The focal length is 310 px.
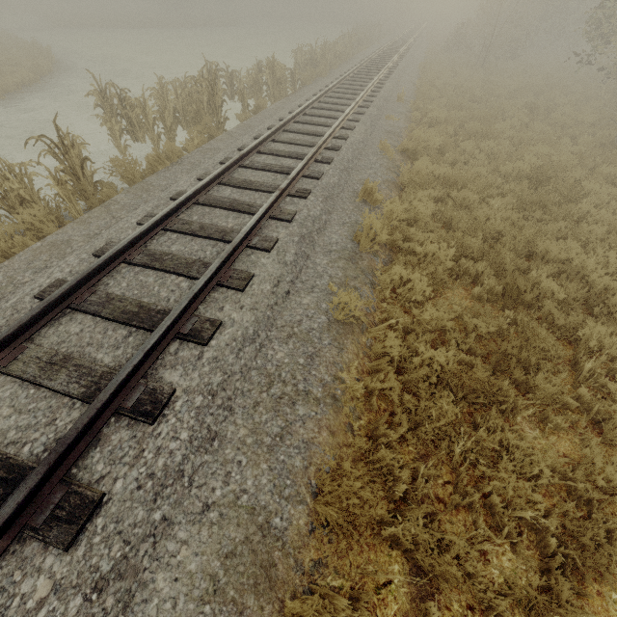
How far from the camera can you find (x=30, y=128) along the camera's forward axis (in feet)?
37.0

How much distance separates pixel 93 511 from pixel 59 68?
26.4 m

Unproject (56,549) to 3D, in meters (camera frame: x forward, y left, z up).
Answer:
(2.27, 1.85, -1.78)

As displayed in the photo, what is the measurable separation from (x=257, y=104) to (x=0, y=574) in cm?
1432

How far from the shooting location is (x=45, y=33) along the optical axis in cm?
3155

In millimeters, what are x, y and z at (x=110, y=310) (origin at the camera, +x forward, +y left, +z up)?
(3881, 2492, -30)

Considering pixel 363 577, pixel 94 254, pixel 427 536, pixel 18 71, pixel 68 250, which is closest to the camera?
pixel 427 536

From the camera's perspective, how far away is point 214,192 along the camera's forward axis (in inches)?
251

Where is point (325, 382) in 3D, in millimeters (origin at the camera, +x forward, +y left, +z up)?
(3555, -194, -850)

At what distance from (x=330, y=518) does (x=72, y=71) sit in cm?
2635

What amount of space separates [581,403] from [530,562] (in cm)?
218

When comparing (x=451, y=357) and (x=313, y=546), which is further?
(x=451, y=357)

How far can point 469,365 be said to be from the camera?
170 inches

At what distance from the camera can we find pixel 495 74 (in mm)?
20250

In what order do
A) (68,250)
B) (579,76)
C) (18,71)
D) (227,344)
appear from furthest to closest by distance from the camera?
(579,76) → (18,71) → (68,250) → (227,344)

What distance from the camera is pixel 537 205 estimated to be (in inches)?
280

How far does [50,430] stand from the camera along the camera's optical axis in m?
2.88

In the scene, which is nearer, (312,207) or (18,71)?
(312,207)

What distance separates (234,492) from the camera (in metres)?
2.71

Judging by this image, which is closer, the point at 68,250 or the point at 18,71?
the point at 68,250

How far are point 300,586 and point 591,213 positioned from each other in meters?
9.28

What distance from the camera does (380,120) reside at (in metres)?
11.1
